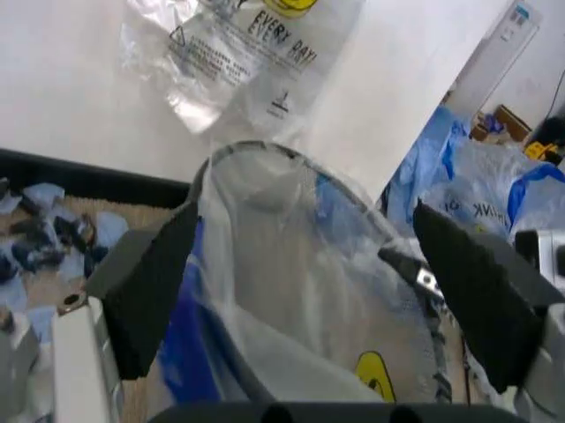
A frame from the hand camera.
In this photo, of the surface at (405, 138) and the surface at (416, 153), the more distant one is the surface at (416, 153).
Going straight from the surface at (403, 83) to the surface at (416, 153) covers 39.3 centimeters.
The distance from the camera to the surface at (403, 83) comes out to 61.6 centimeters.
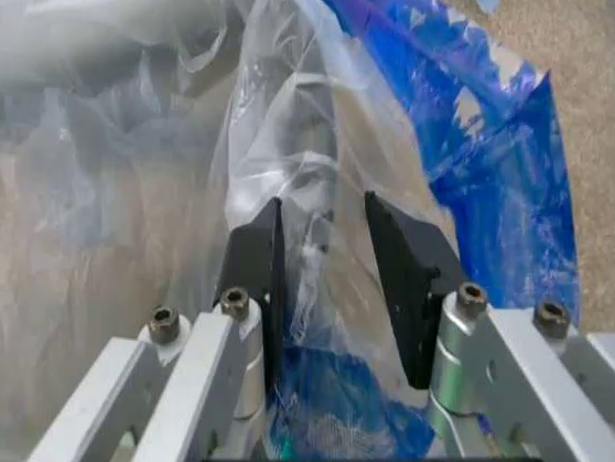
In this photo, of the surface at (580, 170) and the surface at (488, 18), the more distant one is the surface at (488, 18).
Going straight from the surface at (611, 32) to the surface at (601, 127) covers 10.7 centimeters.
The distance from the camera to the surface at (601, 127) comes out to 39.5 centimeters.
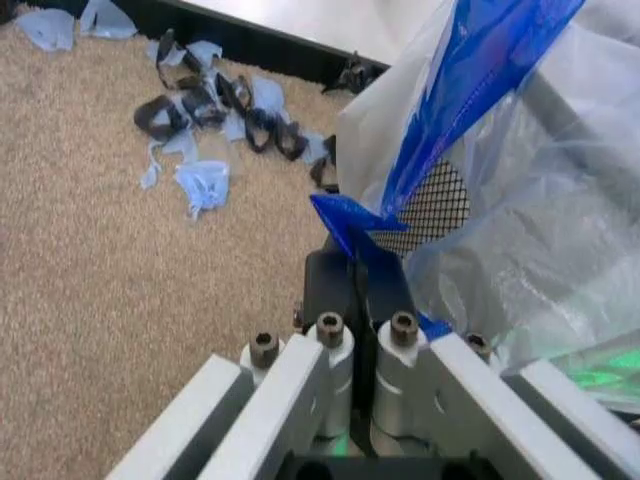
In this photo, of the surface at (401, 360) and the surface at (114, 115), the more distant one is the surface at (114, 115).
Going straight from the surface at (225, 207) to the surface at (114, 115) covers 15.4 centimeters.
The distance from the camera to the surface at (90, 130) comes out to 36.0 centimeters.
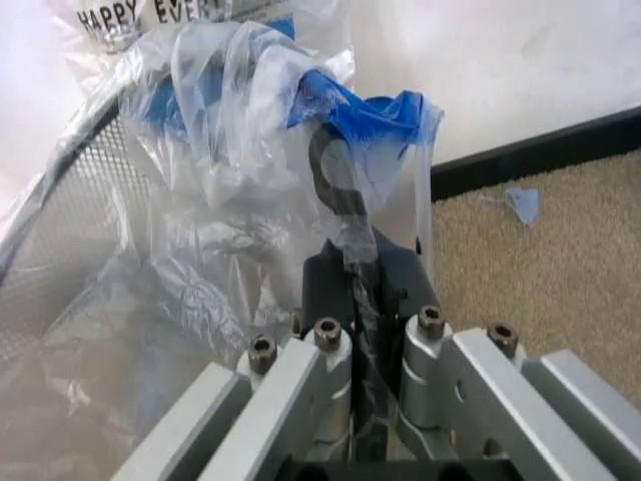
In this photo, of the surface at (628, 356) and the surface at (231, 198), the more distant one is the surface at (628, 356).
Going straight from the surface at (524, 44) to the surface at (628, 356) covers 27.5 centimeters.
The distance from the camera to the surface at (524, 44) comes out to 37.1 centimeters.
